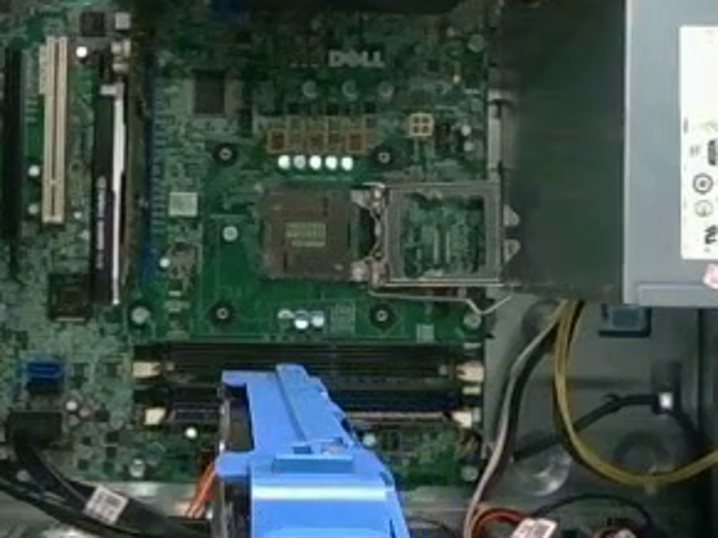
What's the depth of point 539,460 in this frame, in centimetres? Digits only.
48.5

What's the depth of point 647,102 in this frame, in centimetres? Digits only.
33.7

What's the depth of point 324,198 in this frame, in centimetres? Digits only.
46.1

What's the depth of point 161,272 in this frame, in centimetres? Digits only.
45.2

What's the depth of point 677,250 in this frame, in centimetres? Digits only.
33.9

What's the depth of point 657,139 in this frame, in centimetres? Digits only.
33.8

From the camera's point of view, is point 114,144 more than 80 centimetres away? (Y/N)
N

